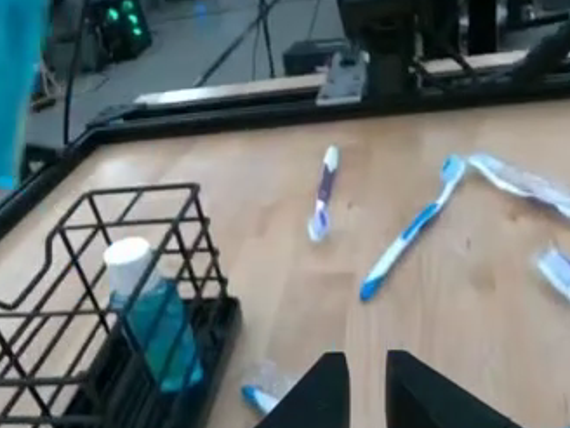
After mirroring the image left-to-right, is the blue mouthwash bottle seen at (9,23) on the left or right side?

right

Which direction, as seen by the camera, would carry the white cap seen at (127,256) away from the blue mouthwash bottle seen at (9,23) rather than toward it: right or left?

right

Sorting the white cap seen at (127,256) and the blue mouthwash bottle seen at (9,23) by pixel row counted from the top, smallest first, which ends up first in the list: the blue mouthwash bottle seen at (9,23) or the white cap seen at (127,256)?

the blue mouthwash bottle

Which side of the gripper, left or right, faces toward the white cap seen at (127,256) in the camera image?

left

